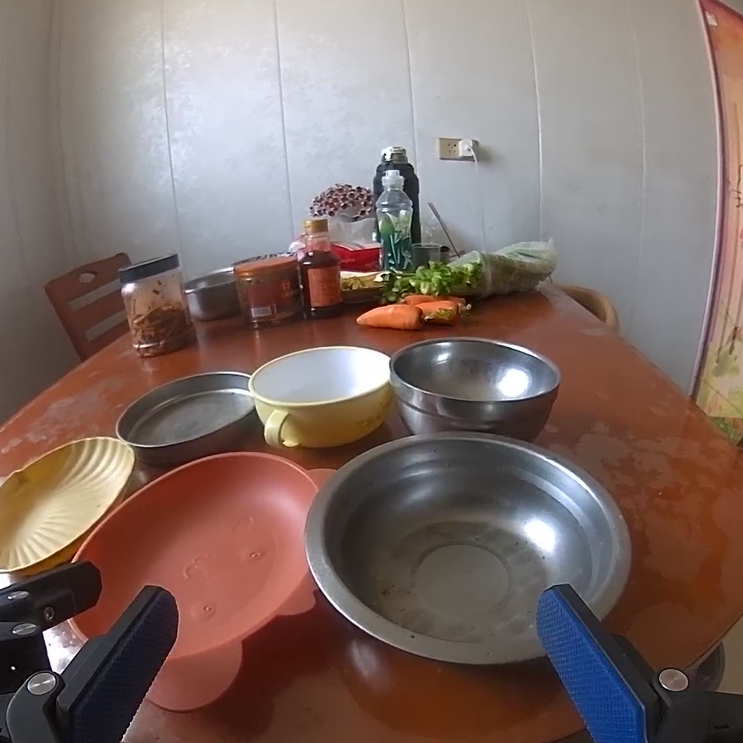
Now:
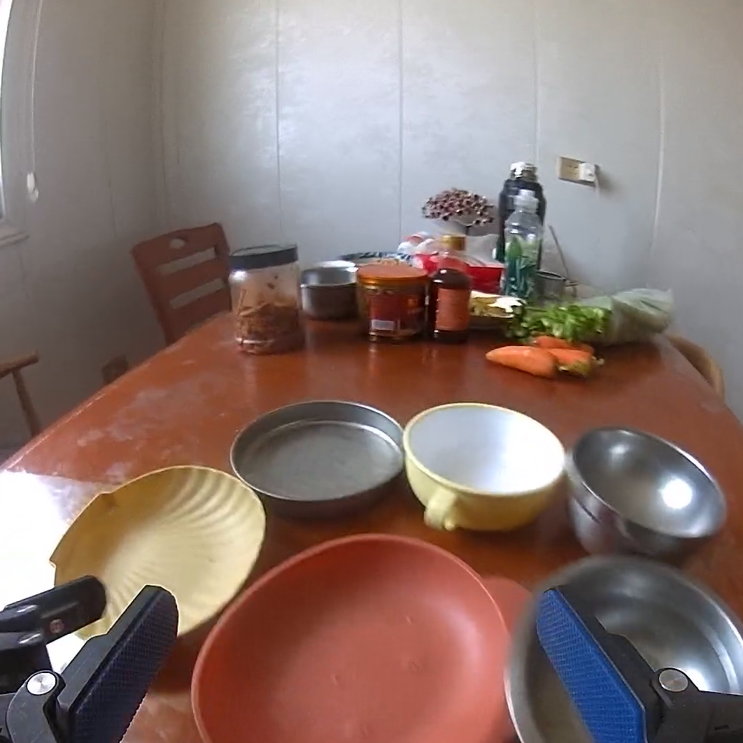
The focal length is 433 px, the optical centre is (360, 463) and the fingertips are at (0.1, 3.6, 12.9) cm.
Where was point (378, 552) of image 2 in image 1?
[220, 467]
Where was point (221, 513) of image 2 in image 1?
[109, 469]
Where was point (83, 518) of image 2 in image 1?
out of view
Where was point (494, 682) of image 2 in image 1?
[303, 545]
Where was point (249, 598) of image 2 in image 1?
[112, 518]
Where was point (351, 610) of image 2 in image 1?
[200, 517]
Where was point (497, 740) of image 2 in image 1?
[306, 593]
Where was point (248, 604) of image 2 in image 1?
[110, 522]
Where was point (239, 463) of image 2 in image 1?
[126, 434]
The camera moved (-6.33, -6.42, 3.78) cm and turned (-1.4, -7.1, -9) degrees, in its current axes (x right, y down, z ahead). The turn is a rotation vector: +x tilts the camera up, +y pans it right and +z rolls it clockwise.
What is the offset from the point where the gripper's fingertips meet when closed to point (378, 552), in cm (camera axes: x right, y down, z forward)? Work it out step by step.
Same point in image 1: (220, 467)
Lens distortion: small
Without the rotation = (220, 467) rotated by (1.4, 7.1, 9) degrees = (279, 439)
Disparity in y = 439 - 552 = -113 px
Pixels from centre = 439 - 463 = -24 px
Depth = (focal length × move down - pixels from centre × move ahead) / disparity = (433 × (-6.42) - (-24) × 3.78) / (-113) = (-2779.86 - (-90.72)) / (-113) = -2689.14 / (-113) = 23.8 cm
Right of the camera = (x - centre x) × depth / focal length = (378 - 360) × 23.8 / 433 = 1.0 cm
Down from the camera = (y - centre y) × depth / focal length = (552 - 463) × 23.8 / 433 = 4.9 cm
Offset = (right, down, depth) - fingertips = (1.0, 4.9, 23.8) - (0.1, 3.6, 12.9) = (0.9, 1.3, 10.9) cm
Between the fingers? no
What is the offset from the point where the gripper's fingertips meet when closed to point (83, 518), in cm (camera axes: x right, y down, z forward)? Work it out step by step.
Same point in image 1: out of view, so can't triangulate
Depth by eye ≈ 25.3 cm
Right of the camera ≈ -19.1 cm
Down from the camera ≈ 3.8 cm
Offset = (right, down, depth) - fingertips = (-19.1, 3.8, 25.3) - (0.1, 3.6, 12.9) = (-19.2, 0.2, 12.4) cm
Between the fingers? no
